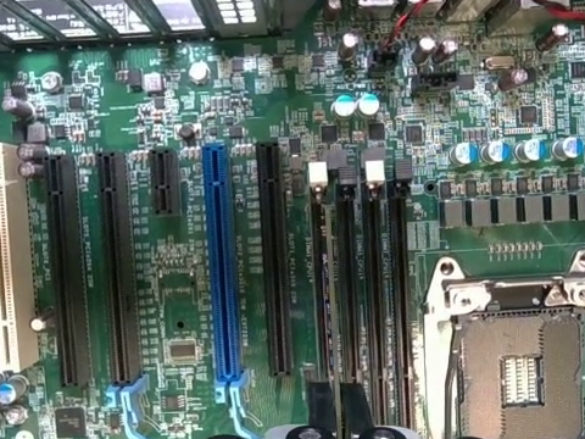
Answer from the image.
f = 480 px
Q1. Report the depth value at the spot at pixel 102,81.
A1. 0.190 m

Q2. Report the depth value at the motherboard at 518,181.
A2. 0.188 m

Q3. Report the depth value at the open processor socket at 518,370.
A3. 0.191 m

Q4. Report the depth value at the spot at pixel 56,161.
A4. 0.182 m

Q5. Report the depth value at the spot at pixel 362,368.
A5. 0.191 m

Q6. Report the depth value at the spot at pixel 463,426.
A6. 0.191 m

